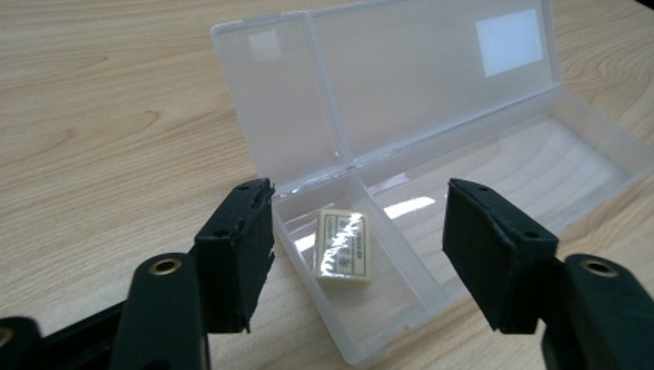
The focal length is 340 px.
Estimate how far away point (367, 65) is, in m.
0.16
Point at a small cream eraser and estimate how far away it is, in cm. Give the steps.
Pixel: (344, 256)
Edge pixels: (343, 210), (343, 287)
Span in the image = 287 − 210 = 77 px
Physical span ≈ 3.5 cm
Distance = focal length × physical span / span in the image = 340 × 3.5 / 77 = 15.5 cm
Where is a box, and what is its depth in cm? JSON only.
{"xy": [400, 96], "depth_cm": 17.1}
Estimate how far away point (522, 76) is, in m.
0.21
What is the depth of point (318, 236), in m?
0.15
